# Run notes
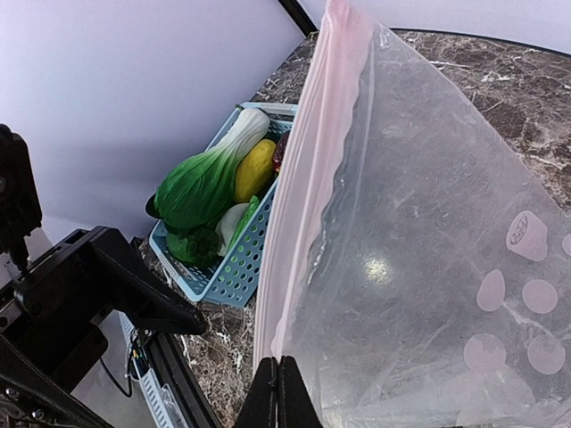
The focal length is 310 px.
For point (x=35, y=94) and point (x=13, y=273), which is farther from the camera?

Point (x=35, y=94).

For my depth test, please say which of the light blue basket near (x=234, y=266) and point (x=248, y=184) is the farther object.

Point (x=248, y=184).

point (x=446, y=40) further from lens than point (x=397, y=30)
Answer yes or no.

No.

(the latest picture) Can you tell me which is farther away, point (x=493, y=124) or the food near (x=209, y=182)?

The food near (x=209, y=182).

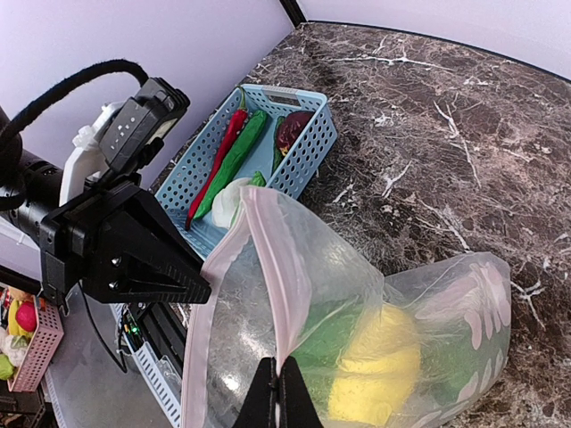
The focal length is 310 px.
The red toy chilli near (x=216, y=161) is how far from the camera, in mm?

548 millimeters.

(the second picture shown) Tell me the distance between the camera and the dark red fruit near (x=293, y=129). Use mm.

436 millimeters.

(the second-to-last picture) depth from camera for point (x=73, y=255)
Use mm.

144 millimeters.

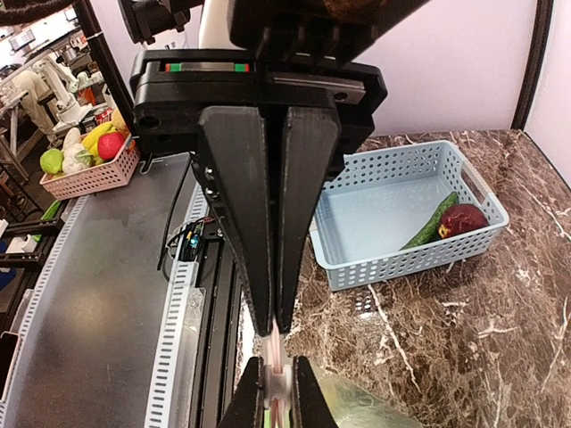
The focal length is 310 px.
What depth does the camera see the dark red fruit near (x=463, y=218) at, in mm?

388 millimeters.

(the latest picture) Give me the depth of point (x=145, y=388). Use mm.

368 millimeters.

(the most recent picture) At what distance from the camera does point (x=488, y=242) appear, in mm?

392 millimeters.

